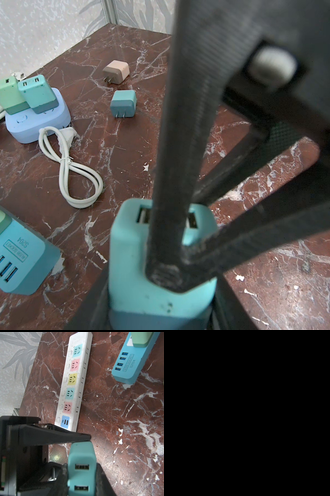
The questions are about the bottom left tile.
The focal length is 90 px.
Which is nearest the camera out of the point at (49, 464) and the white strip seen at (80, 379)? the point at (49, 464)
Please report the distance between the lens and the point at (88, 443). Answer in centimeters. 10.4 cm
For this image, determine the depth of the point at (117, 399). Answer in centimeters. 23.2 cm
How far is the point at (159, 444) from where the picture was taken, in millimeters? 177 mm
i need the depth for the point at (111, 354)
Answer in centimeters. 25.3 cm
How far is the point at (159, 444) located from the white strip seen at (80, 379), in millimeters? 234 mm
